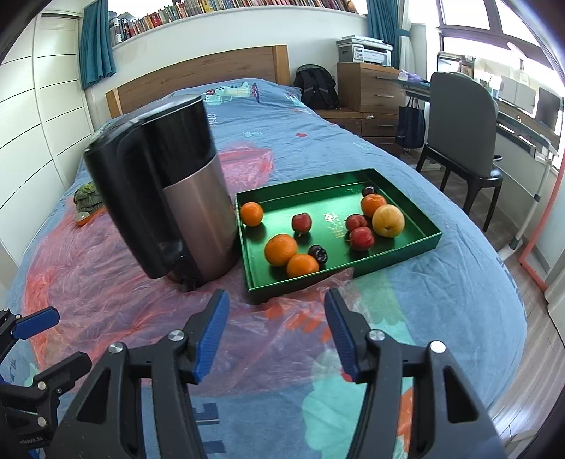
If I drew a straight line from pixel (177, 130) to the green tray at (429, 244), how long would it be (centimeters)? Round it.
about 36 centimeters
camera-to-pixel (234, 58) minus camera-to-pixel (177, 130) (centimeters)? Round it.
about 108 centimeters
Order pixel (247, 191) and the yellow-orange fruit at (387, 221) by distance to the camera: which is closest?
the yellow-orange fruit at (387, 221)
